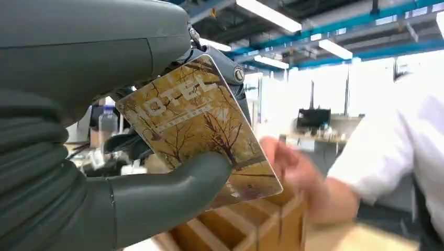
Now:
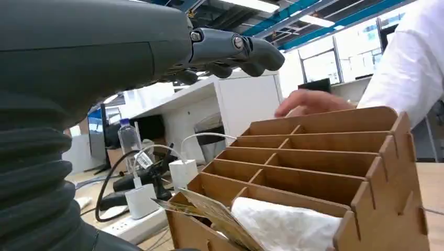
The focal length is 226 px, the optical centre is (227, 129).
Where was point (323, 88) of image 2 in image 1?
[324, 118]
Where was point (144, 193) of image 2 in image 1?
hidden
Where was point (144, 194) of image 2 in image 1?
hidden
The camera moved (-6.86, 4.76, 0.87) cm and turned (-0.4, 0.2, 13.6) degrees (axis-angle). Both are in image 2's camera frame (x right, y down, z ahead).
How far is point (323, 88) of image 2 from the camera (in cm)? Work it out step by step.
Same point in image 1: (324, 118)
Lens distortion: small
Without the rotation = (324, 118) rotated by (0.4, -0.2, -13.6) degrees = (318, 94)
Disparity in y = 94 - 88 = 6 px, too small to triangulate
Depth ~ 252.2 cm
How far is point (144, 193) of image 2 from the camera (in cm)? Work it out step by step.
Same point in image 1: hidden, so can't triangulate
Depth ~ 35.5 cm
